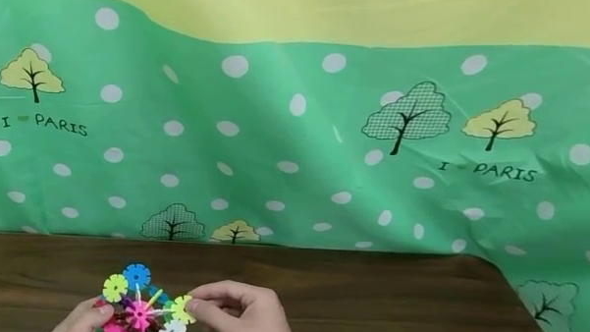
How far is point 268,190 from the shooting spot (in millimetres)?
641

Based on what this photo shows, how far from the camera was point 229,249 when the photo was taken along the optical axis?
0.750 meters

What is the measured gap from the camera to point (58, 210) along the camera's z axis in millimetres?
653

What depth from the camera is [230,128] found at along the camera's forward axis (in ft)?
1.760

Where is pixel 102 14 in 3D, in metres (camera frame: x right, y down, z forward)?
(-0.197, -0.179, 0.447)

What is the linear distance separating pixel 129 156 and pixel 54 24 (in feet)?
0.724

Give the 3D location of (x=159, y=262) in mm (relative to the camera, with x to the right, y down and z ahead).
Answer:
(-200, 163, 668)

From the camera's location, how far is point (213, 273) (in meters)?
0.671

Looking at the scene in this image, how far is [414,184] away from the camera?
720 mm

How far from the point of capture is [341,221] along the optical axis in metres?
0.698

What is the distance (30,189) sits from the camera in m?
0.608

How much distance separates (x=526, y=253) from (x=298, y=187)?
0.370 meters

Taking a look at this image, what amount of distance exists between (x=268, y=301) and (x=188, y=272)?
0.219 metres

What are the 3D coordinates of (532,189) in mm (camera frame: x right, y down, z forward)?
(299, 33, 711)

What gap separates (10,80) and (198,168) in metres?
0.278

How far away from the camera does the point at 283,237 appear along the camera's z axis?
764 millimetres

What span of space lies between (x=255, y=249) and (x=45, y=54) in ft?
1.546

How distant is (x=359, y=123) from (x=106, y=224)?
0.414m
